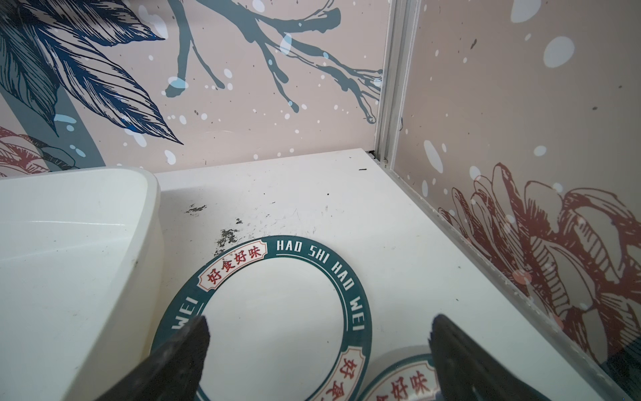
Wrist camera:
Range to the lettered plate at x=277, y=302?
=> 22.0 cm
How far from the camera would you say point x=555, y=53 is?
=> 20.5 cm
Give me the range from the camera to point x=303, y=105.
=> 46.1 cm
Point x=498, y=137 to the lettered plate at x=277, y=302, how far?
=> 30.9 cm
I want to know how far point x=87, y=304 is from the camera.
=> 21.7 cm
